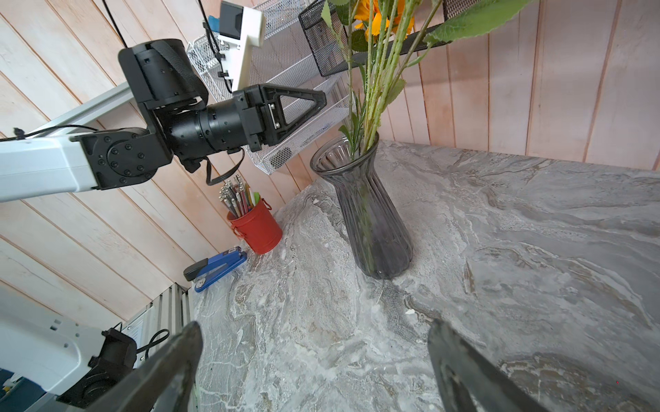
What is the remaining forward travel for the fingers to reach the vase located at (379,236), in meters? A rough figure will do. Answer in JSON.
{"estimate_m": 0.22}
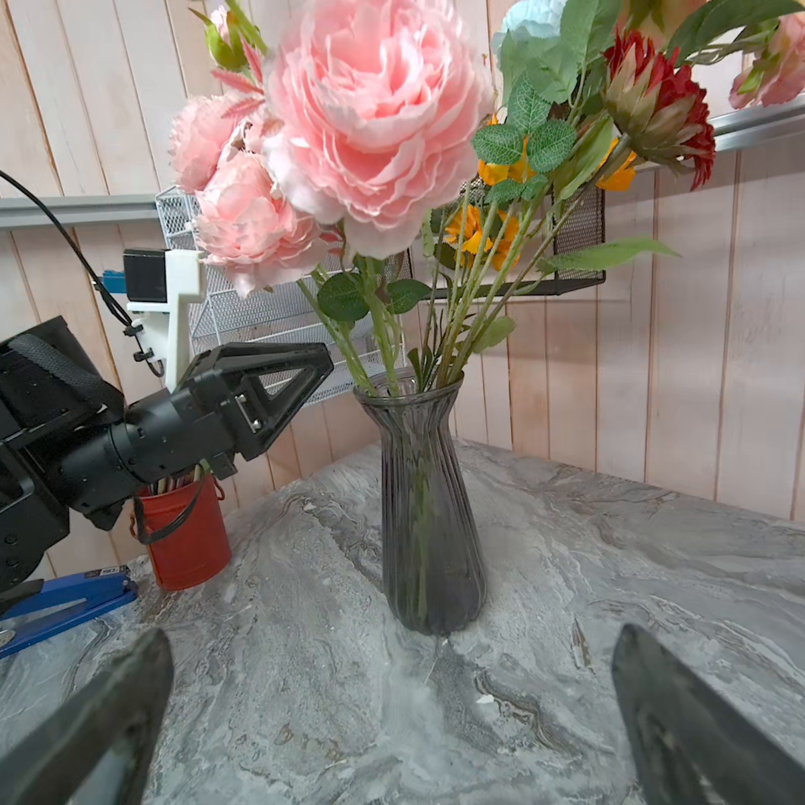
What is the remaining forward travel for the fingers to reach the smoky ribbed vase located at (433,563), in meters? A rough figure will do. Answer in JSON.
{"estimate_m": 0.23}
